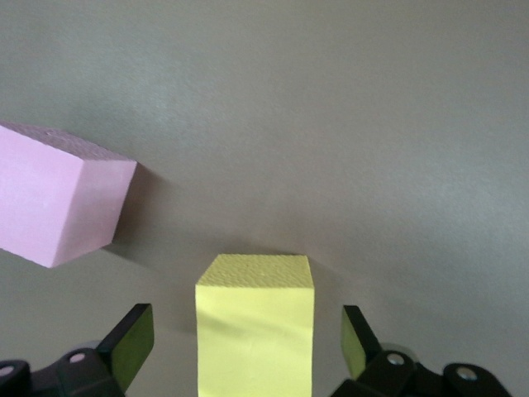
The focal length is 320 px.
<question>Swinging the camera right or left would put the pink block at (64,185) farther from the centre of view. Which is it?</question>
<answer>Right.</answer>
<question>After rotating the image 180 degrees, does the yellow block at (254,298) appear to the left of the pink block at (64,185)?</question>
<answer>Yes.</answer>
